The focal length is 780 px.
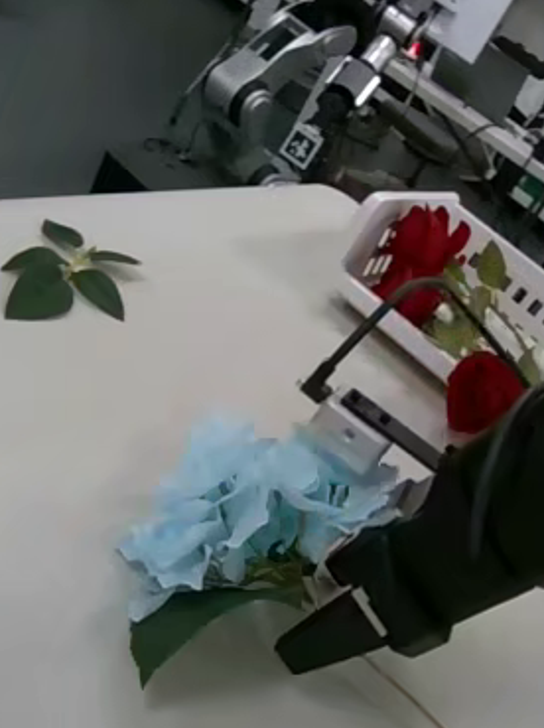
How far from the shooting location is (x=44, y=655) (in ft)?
1.185

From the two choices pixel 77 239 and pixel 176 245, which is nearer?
pixel 77 239

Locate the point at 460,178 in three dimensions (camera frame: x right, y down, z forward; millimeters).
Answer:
(990, -971, 4090)

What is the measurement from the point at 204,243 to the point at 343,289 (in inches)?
6.08

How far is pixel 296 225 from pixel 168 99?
10.104 feet

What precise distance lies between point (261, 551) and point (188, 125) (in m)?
3.407

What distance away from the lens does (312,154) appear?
6.828 ft

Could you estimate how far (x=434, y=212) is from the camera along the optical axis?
872mm

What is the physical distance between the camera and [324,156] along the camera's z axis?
2140 millimetres

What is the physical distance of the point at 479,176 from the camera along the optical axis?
12.584 feet

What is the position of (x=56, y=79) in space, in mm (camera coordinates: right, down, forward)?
(-883, -1164, 3310)

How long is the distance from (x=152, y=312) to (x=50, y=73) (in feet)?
9.969

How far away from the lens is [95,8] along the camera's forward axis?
4488 mm

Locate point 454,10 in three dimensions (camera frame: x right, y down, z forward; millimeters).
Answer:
(678, -1306, 2920)

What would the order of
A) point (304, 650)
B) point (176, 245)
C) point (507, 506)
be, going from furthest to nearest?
point (176, 245) → point (304, 650) → point (507, 506)

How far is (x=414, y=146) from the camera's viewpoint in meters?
3.839

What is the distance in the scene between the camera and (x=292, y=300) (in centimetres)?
81.4

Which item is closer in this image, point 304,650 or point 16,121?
point 304,650

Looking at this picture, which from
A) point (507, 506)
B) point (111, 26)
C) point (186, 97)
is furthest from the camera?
point (111, 26)

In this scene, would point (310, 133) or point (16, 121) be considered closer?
point (310, 133)

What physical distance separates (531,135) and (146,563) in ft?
10.438

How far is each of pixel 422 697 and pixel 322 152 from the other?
184.1 cm

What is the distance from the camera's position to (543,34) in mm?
5523
